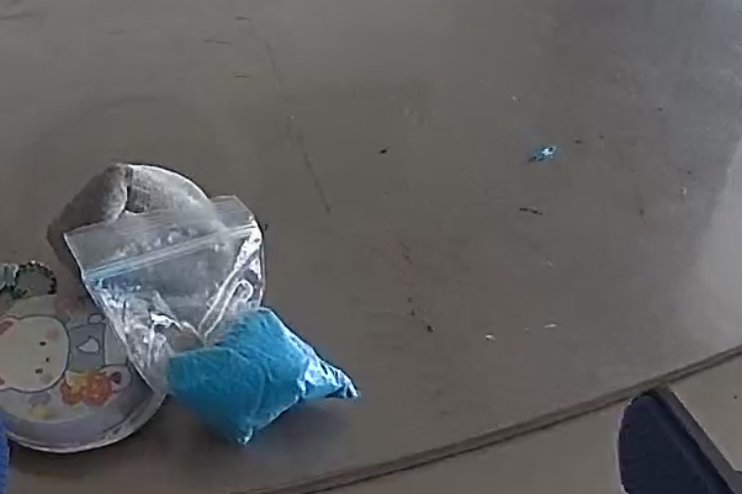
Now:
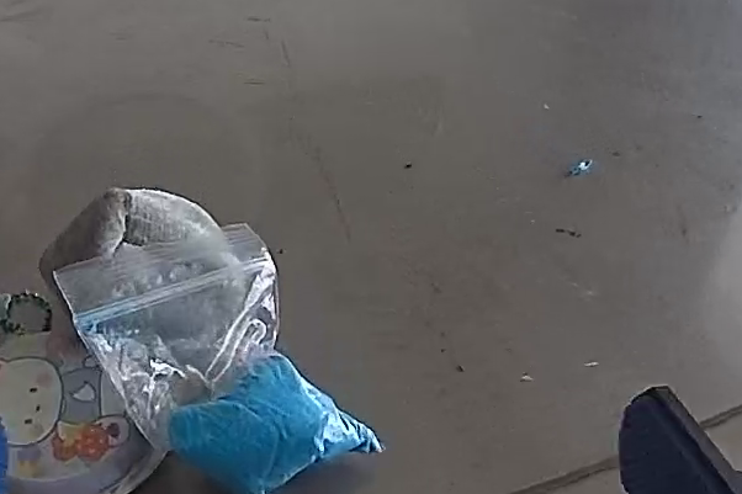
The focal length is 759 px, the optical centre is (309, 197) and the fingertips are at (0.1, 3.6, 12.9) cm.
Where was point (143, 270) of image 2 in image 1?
[143, 234]
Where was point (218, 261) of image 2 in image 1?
[209, 228]
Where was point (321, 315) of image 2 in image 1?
[304, 285]
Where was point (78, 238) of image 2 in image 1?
[85, 205]
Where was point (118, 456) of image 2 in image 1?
[121, 400]
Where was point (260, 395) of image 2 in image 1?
[249, 341]
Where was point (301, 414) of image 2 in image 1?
[285, 359]
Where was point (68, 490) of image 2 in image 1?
[75, 431]
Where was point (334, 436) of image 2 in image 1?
[315, 380]
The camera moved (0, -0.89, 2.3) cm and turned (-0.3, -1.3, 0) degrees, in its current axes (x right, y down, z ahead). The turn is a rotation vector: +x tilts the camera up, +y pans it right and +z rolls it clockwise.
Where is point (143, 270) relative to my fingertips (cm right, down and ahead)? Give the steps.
Same point in image 1: (143, 234)
Lens distortion: small
Without the rotation = (143, 234) rotated by (0.3, 1.3, 0) degrees = (161, 230)
Shift in y = 230 - 270 = -40 px
Pixels from centre = 230 - 197 = 33 px
Depth = (focal length × move down - pixels from centre × move ahead) / shift = (759 × (-0.89) - 33 × 2.3) / (-40) = (-675.51 - 75.9) / (-40) = -751.41 / (-40) = 18.8 cm
Right of the camera = (x - centre x) × depth / focal length = (143 - 309) × 18.8 / 759 = -4.1 cm
Down from the camera = (y - centre y) × depth / focal length = (270 - 197) × 18.8 / 759 = 1.8 cm
From the fingertips = (right, down, depth) - fingertips = (-4.1, 1.8, 18.8) - (0.1, 3.6, 12.9) = (-4.2, -1.8, 5.9) cm
Would the fingertips close on that exact spot? no
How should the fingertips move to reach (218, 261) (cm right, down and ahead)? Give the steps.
Same point in image 1: (209, 228)
Lens distortion: small
Without the rotation = (209, 228) rotated by (0.3, 1.3, 0) degrees = (226, 224)
Shift in y = 224 - 261 = -37 px
Pixels from centre = 224 - 197 = 27 px
Depth = (focal length × move down - pixels from centre × move ahead) / shift = (759 × (-0.89) - 27 × 2.3) / (-37) = (-675.51 - 62.1) / (-37) = -737.61 / (-37) = 19.9 cm
Right of the camera = (x - centre x) × depth / focal length = (218 - 309) × 19.9 / 759 = -2.4 cm
Down from the camera = (y - centre y) × depth / focal length = (261 - 197) × 19.9 / 759 = 1.7 cm
From the fingertips = (right, down, depth) - fingertips = (-2.4, 1.7, 19.9) - (0.1, 3.6, 12.9) = (-2.5, -1.9, 7.0) cm
Would the fingertips close on that exact spot? no
